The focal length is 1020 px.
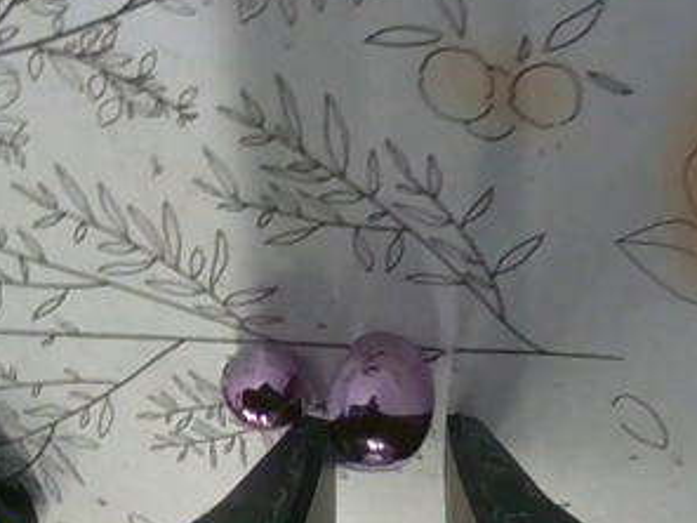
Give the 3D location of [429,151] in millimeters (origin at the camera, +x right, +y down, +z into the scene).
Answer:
(10, -13, 127)

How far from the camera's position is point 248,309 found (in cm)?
14.8

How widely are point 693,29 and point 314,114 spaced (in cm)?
4.6

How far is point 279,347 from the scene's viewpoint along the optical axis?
0.490 ft

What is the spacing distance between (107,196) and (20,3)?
28mm

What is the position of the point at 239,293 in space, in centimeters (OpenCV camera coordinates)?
(-1.5, 0.5, 14.7)

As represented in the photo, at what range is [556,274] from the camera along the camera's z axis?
0.131 metres

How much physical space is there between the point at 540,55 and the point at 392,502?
77 mm

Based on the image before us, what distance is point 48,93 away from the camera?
138mm

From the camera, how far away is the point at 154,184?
0.141 metres

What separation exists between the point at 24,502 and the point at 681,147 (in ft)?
0.418

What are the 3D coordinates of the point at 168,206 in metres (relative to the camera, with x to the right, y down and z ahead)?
(-0.025, -0.007, 0.142)

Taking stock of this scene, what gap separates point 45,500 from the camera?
182 mm

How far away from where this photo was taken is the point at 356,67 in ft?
0.407

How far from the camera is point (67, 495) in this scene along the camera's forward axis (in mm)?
180

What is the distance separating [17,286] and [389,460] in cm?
6.3

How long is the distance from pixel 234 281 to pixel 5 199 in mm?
35

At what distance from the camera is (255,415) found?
0.487 ft
